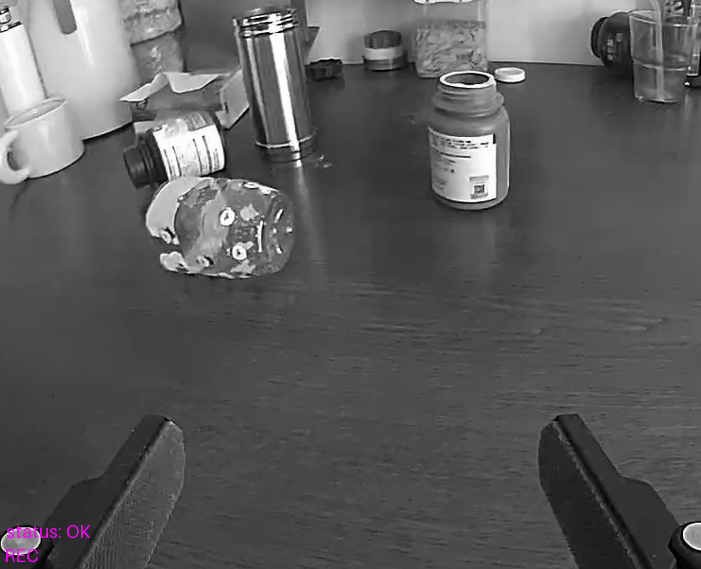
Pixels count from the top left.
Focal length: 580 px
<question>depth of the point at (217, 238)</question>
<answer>38.1 centimetres.</answer>
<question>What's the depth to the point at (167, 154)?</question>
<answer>50.4 centimetres.</answer>
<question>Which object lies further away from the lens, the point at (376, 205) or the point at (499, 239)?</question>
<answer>The point at (376, 205).</answer>
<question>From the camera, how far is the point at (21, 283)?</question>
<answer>44.0 centimetres.</answer>
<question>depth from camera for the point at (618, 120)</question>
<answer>56.1 centimetres.</answer>
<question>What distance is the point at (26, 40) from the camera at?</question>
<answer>62.6 centimetres.</answer>
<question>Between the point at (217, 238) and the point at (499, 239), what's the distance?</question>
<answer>19.6 centimetres.</answer>
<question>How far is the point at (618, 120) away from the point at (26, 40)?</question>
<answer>73.1 centimetres.</answer>
